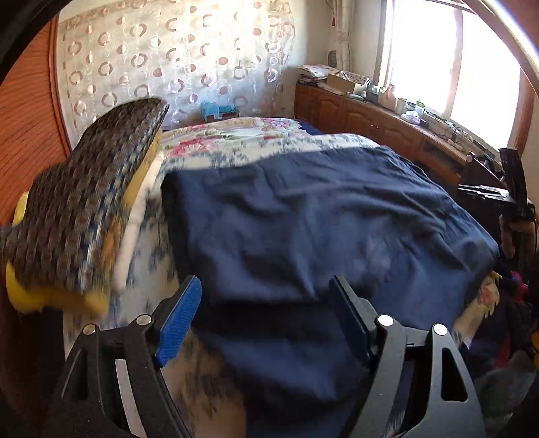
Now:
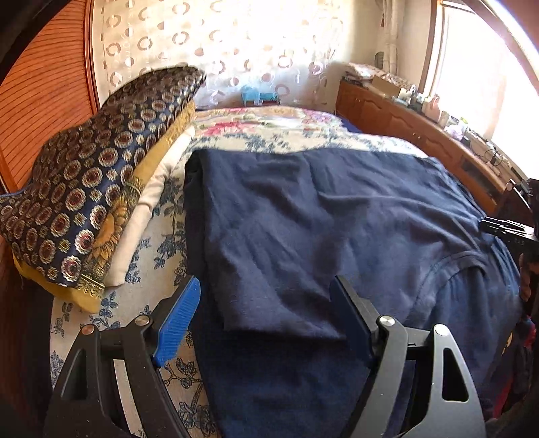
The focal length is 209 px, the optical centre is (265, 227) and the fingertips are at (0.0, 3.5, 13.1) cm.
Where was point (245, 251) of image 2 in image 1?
[220, 248]
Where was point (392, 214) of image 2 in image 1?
[339, 200]
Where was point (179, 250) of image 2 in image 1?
[167, 255]
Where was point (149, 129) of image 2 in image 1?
[130, 160]
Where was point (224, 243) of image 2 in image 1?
[202, 244]
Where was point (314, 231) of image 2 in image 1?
[273, 224]
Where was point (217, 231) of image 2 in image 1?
[195, 236]
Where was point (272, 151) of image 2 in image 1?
[232, 164]
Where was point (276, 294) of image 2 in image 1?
[248, 275]
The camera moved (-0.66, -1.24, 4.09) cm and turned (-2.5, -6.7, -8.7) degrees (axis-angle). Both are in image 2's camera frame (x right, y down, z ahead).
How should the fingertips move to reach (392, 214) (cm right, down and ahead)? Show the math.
Match in image 1: (339, 200)
Lens distortion: too large to triangulate
Depth ≈ 17.4 cm
Right of the camera ≈ 12.3 cm
Down from the camera ≈ -1.2 cm
From the fingertips = (right, down, depth) - fingertips = (12.3, -1.2, 17.4) - (0.0, 3.5, 13.1) = (12.3, -4.7, 4.3) cm
Between the fingers? no
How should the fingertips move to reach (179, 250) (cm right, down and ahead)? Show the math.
Match in image 1: (167, 255)
Lens distortion: small
Without the rotation = (167, 255) rotated by (2.5, 6.7, 8.7) degrees = (193, 232)
Shift in y = 232 - 250 = -18 px
Pixels from centre = 232 - 227 = 5 px
Depth = (focal length · move down - pixels from centre · move ahead) / shift = (209 · (-1.24) - 5 · 4.09) / (-18) = (-259.16 - 20.45) / (-18) = -279.61 / (-18) = 15.5 cm
Right of the camera ≈ -6.8 cm
Down from the camera ≈ 1.8 cm
From the fingertips = (right, down, depth) - fingertips = (-6.8, 1.8, 15.5) - (0.0, 3.5, 13.1) = (-6.8, -1.7, 2.4) cm
Between the fingers? no
